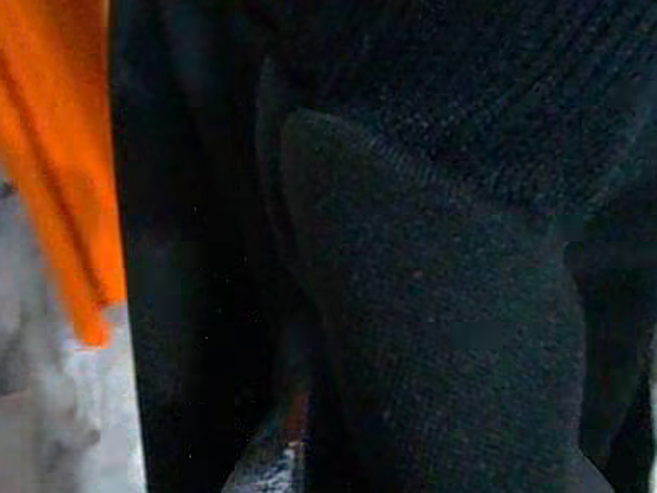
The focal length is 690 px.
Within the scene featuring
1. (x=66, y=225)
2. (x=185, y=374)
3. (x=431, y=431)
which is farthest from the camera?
(x=66, y=225)

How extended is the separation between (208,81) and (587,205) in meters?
0.059

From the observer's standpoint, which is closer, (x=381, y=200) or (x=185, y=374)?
(x=381, y=200)

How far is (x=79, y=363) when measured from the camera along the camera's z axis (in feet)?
3.132

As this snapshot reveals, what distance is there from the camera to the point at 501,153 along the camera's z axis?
55 mm

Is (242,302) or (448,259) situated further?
(242,302)

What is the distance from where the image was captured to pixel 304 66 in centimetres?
6.8

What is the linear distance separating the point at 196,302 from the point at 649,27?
0.071 metres

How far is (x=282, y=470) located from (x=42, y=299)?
107.1cm

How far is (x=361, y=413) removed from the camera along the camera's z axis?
0.056 metres

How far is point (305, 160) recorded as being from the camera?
2.43 inches

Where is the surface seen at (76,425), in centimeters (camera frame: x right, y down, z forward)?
(-33.4, 23.7, 88.8)

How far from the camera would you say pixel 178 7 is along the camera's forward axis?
9.5cm

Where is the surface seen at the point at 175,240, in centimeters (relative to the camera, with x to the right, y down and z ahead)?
(-2.3, -0.1, 10.3)

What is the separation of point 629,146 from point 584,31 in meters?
0.011

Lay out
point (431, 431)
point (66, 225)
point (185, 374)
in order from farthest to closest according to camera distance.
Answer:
point (66, 225) > point (185, 374) > point (431, 431)

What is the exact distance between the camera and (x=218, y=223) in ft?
0.336

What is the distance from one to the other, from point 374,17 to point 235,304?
0.180ft

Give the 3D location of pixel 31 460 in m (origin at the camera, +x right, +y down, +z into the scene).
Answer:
(-0.381, 0.274, 0.856)

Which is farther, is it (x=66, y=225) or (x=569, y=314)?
(x=66, y=225)

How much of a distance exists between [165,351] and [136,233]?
1.9cm

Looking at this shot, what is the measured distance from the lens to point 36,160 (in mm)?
708

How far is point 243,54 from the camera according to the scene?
0.294 feet
